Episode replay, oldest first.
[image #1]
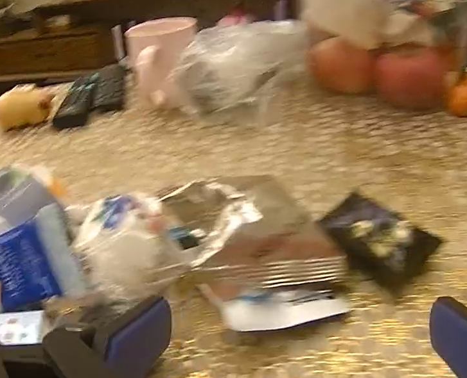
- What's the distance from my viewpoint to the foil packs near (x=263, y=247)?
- about 249 mm
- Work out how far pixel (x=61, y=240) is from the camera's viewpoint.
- about 258 mm
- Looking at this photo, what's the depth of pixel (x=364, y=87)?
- about 532 mm
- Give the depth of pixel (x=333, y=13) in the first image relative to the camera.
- about 471 mm
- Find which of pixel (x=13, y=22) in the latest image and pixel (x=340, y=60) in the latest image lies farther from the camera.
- pixel (x=13, y=22) in the latest image
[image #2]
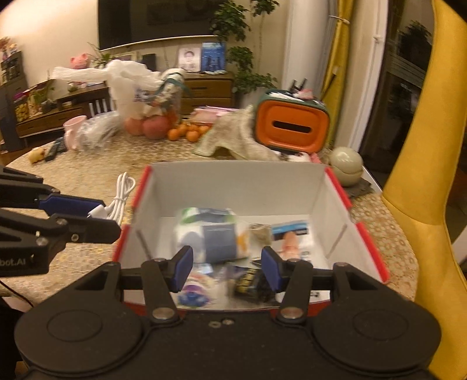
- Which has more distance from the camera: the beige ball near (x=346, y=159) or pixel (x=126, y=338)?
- the beige ball near (x=346, y=159)
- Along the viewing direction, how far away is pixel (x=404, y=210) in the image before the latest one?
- about 338 mm
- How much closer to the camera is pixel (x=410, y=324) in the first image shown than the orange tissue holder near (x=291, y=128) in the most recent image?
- 270 mm
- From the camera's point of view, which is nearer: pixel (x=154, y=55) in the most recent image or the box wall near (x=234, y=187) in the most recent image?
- the box wall near (x=234, y=187) in the most recent image
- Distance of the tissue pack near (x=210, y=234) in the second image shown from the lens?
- about 273 mm
